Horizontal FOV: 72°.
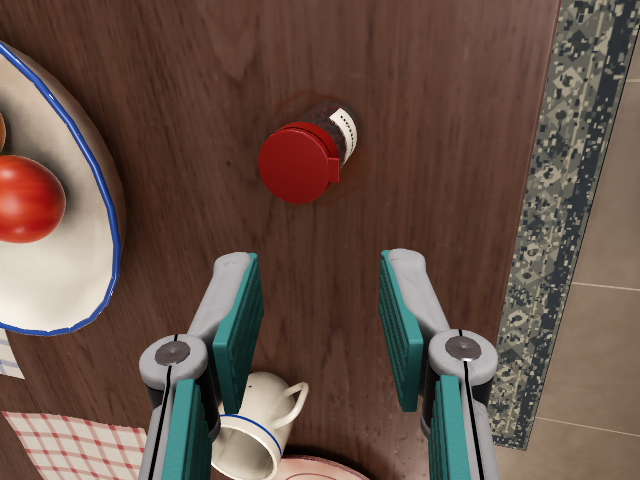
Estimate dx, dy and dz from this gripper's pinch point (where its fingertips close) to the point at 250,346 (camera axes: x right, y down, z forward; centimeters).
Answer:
(-2.0, 1.1, -0.4)

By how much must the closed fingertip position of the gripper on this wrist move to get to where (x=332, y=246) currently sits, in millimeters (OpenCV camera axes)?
(11, -15, 243)

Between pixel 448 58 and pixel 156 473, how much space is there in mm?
288

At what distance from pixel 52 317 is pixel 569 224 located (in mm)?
1063

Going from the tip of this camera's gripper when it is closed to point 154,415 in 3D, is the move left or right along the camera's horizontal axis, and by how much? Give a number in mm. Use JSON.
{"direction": "left", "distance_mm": 36}

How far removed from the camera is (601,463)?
1.362m

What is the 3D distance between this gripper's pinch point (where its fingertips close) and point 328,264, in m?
0.253

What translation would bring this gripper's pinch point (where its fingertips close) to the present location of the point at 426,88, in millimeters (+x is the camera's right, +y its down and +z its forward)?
(72, -124, 165)

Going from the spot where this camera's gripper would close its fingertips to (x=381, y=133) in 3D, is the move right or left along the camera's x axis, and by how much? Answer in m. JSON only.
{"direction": "right", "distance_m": 0.045}

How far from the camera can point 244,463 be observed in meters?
0.448

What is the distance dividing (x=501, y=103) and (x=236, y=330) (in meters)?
0.255

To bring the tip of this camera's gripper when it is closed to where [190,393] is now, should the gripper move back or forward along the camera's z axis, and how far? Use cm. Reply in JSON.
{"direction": "back", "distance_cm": 4.4}

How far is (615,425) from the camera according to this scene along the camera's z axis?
4.214ft

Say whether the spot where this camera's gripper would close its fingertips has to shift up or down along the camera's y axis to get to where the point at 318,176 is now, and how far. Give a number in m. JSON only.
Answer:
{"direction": "up", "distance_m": 0.056}

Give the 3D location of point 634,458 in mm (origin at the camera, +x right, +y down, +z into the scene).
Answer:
(938, 652, 1320)

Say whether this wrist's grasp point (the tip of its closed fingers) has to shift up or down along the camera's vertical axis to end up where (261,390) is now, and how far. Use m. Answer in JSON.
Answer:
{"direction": "down", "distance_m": 0.128}

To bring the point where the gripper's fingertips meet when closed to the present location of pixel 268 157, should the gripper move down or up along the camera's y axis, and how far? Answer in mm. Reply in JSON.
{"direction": "up", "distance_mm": 68}

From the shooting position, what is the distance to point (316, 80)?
318mm

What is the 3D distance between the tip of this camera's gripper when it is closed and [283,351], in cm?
33.2

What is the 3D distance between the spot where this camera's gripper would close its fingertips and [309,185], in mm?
129
